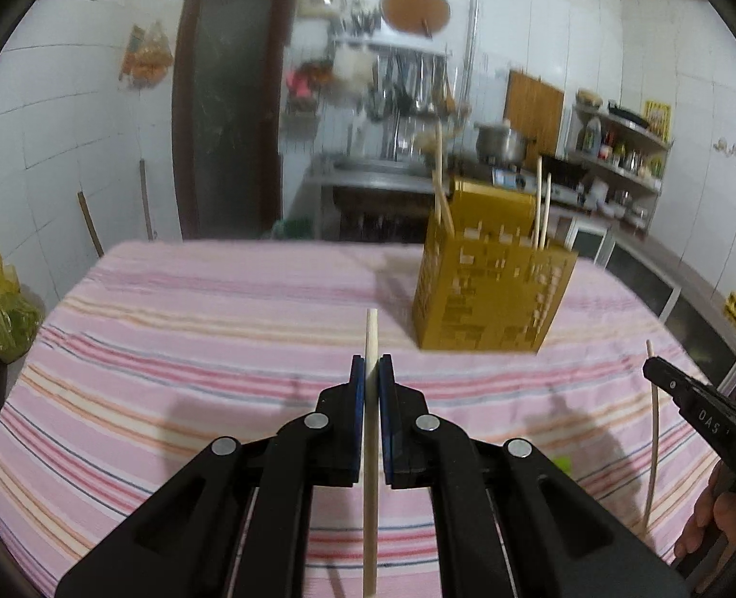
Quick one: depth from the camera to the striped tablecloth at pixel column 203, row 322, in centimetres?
~29.4 centimetres
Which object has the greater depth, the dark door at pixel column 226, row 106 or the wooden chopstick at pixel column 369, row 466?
the dark door
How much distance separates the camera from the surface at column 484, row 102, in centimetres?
~126.8 centimetres
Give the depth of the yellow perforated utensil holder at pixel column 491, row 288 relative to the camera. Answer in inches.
~10.4 inches
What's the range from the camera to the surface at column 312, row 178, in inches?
~36.3 inches
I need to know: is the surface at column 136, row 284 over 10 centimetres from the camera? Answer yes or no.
yes
